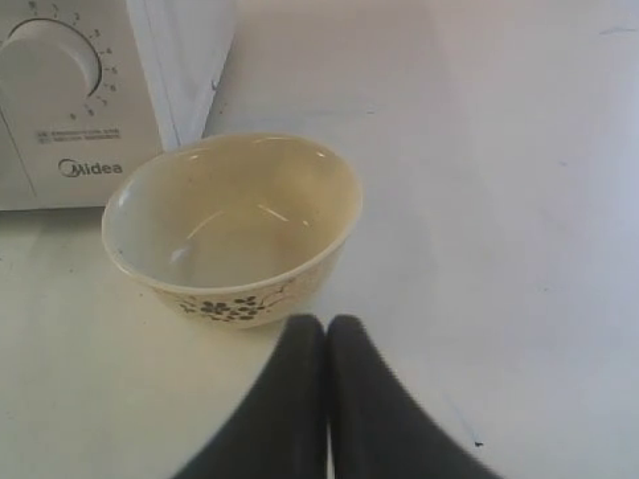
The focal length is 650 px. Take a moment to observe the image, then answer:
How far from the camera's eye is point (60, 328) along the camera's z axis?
331mm

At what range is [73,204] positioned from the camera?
39.1 cm

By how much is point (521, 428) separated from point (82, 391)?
0.627ft

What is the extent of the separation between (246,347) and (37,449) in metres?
0.10

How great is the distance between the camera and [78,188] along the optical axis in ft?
1.25

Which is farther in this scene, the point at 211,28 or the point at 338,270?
the point at 211,28

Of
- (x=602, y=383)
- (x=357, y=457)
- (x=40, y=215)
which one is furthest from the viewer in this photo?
(x=40, y=215)

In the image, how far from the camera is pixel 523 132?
449mm

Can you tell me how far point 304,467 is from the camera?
7.4cm

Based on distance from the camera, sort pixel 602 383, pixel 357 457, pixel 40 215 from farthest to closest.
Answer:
1. pixel 40 215
2. pixel 602 383
3. pixel 357 457

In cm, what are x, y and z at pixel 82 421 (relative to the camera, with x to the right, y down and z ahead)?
(-10.2, 7.8, 28.8)

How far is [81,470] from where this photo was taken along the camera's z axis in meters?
0.27

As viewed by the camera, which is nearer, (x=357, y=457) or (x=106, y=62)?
(x=357, y=457)

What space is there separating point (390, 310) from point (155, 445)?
0.410 ft

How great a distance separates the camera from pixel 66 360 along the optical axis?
31.5cm

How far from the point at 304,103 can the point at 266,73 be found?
6.7 centimetres

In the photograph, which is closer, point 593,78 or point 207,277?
point 207,277

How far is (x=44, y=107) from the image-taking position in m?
0.34

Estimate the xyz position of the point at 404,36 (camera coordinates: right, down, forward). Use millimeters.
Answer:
(78, -188, 593)

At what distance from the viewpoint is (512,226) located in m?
0.37

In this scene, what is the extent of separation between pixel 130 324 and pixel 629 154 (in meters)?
0.32

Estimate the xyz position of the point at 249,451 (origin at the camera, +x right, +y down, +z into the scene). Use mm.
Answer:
(-8, 24, 76)

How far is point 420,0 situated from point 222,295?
1.645ft
